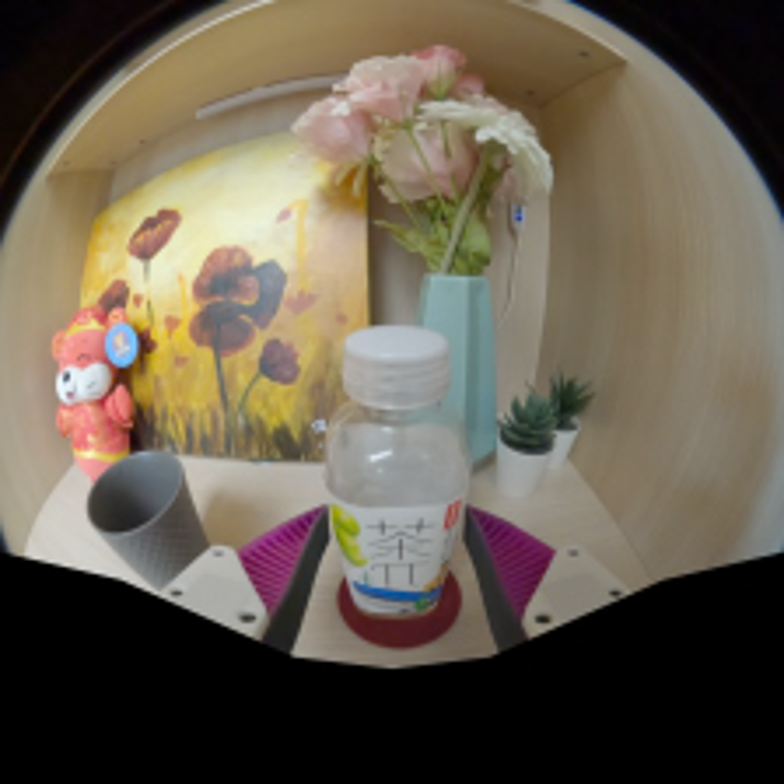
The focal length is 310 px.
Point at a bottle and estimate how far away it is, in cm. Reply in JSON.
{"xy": [397, 463], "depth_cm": 10.8}
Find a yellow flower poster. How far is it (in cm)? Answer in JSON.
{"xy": [239, 271], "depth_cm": 28.0}
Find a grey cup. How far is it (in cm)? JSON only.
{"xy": [141, 484], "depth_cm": 16.4}
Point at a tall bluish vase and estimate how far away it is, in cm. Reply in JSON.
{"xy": [460, 309], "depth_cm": 23.1}
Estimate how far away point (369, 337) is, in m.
0.114
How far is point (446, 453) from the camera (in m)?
0.115
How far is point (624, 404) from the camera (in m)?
0.230
